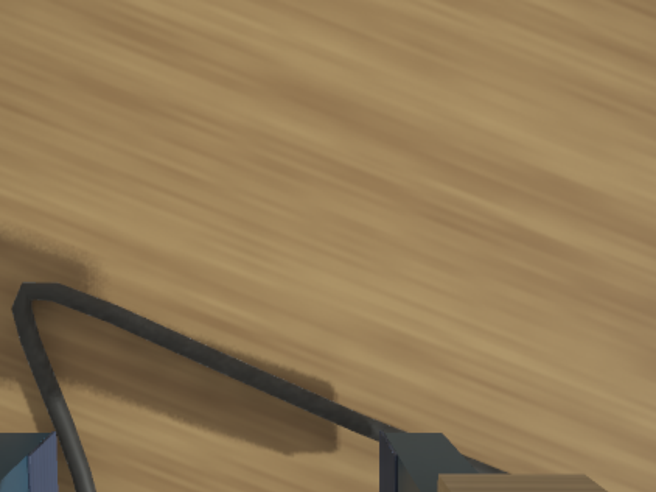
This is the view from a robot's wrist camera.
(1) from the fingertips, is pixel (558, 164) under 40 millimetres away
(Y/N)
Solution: N
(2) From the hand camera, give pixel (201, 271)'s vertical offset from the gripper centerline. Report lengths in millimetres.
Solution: Up 42 millimetres
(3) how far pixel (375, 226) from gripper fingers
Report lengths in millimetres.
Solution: Approximately 65 millimetres
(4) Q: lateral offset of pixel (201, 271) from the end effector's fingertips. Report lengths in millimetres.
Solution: Left 4 millimetres
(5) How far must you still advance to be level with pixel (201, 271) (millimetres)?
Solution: Approximately 12 millimetres
